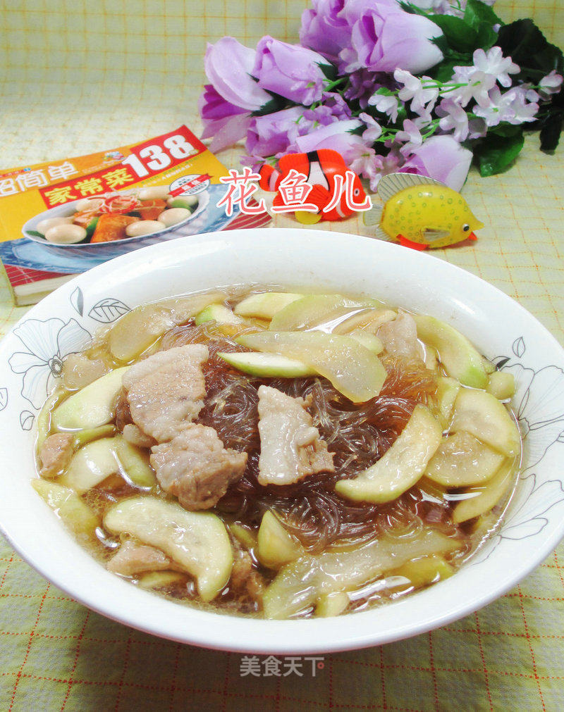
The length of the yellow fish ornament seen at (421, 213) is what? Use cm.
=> 6.2 cm
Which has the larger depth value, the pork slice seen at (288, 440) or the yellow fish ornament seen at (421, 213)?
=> the yellow fish ornament
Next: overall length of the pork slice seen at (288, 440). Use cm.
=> 3.0 cm
